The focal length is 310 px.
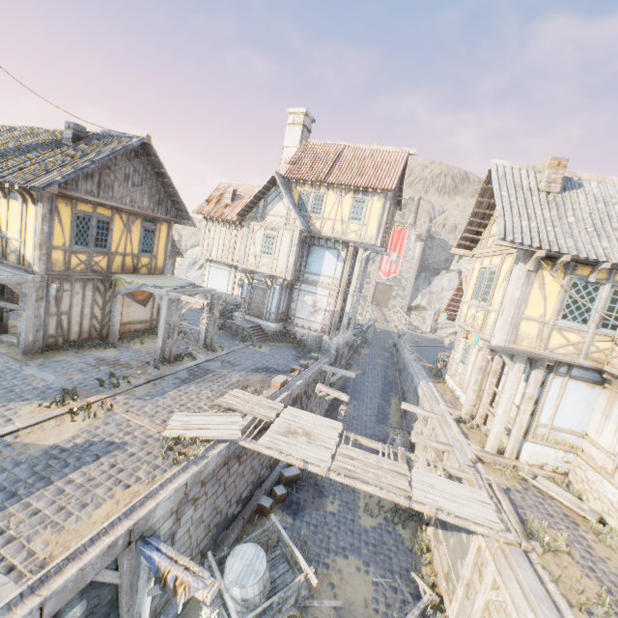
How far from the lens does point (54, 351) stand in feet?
39.2

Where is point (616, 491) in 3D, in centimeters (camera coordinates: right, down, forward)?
(835, 497, 839)

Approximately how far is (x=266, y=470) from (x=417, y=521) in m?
5.96

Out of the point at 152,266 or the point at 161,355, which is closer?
the point at 161,355

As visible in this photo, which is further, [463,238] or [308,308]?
[308,308]

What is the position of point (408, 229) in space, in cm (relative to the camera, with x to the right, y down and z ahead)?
(1630, -1300, 5041)

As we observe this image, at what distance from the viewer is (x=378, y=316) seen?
4016 centimetres

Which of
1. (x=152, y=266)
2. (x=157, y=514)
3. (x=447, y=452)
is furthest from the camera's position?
(x=152, y=266)

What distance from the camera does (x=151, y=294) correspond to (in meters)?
15.4

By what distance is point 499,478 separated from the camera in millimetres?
9617

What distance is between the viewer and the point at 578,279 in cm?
900

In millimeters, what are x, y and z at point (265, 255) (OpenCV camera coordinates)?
(-2782, -3393, 19562)

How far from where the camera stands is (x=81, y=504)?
5.90 m

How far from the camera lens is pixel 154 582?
6.62 m

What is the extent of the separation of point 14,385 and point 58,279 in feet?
13.7

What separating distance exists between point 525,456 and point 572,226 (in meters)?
7.43

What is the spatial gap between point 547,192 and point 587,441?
318 inches

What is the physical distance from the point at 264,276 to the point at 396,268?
3740 cm

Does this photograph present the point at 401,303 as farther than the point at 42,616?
Yes

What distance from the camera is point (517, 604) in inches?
235

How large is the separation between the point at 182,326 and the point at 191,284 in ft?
12.2

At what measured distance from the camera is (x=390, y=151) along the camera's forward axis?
61.6 feet

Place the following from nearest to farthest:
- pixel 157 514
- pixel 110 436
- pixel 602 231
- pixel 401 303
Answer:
pixel 157 514 < pixel 110 436 < pixel 602 231 < pixel 401 303
